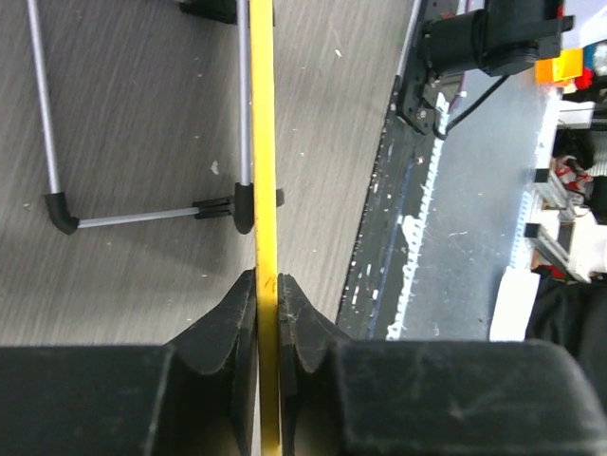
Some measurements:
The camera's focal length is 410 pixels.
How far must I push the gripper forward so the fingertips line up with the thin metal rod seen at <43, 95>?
about 12.7 centimetres
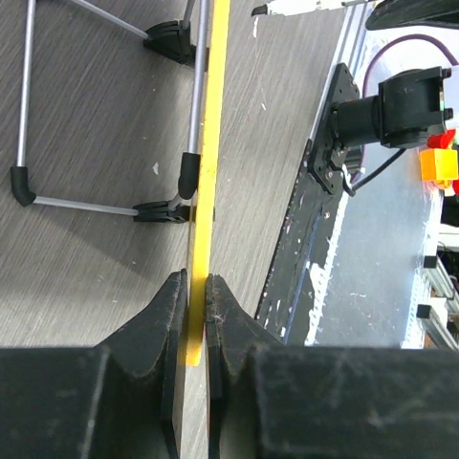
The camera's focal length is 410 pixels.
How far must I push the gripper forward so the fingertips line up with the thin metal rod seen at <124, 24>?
about 25.9 centimetres
